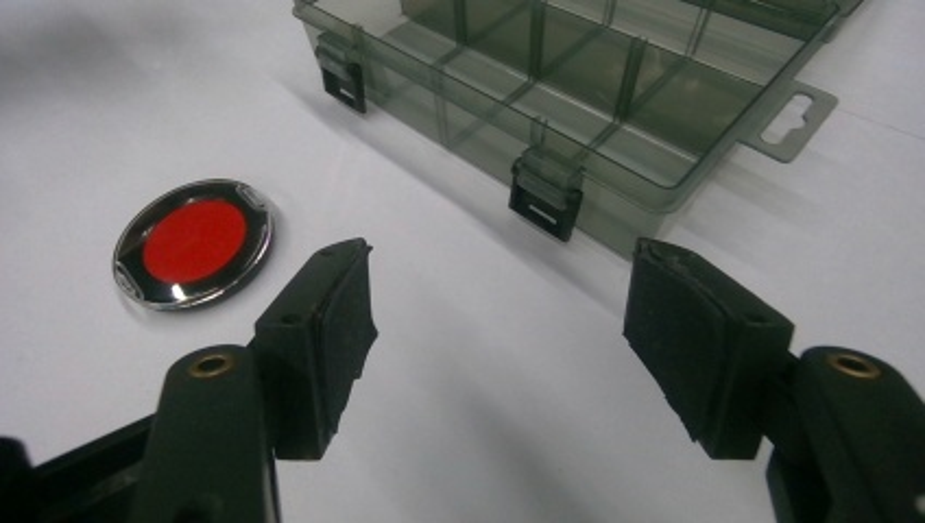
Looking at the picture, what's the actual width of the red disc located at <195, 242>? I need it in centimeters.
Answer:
~3.9 centimeters
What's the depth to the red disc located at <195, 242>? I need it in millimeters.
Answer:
~183 millimeters
